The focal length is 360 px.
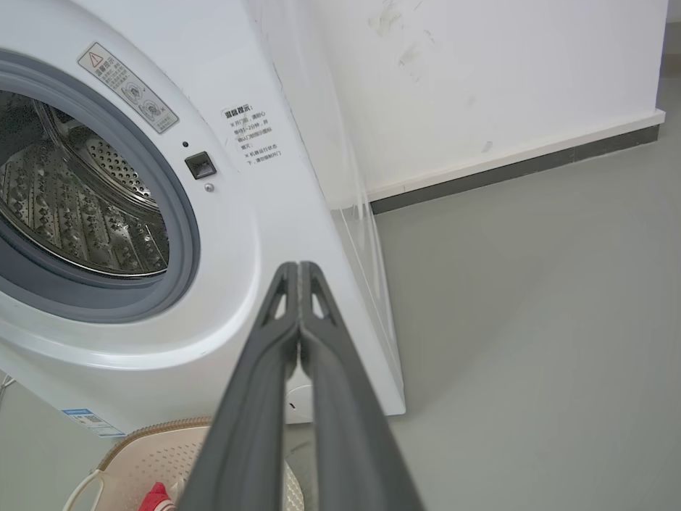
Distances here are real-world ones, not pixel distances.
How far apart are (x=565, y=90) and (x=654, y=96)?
198mm

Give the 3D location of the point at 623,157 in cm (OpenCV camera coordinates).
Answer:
(65.5, -22.8, 88.8)

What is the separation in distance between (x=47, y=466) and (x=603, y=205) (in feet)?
4.322

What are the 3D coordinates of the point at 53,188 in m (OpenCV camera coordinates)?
(-0.573, -0.136, 0.635)

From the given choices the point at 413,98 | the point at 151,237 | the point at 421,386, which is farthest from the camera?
the point at 413,98

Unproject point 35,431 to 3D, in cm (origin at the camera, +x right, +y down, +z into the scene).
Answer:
(-74.8, 43.8, 76.7)

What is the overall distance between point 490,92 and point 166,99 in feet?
2.512

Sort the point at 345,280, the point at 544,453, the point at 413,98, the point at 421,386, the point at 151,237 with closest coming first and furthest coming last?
the point at 345,280
the point at 544,453
the point at 421,386
the point at 151,237
the point at 413,98

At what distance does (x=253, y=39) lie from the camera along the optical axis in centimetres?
23.4

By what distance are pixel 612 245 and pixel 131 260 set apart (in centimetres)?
93.7

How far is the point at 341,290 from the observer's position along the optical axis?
386 millimetres

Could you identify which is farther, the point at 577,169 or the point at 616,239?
the point at 577,169

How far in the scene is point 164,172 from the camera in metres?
0.314

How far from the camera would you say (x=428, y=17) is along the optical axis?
732mm

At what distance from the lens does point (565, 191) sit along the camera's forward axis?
2.836 ft

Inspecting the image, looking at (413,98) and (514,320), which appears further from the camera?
(413,98)

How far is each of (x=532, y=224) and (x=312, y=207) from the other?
0.668 meters

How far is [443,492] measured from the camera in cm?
48.8

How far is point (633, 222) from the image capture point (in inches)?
29.07

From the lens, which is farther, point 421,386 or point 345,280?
point 421,386

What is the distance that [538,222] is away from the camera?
82.2 cm

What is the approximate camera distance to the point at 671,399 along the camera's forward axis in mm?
498

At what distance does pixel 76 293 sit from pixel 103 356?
0.108 meters
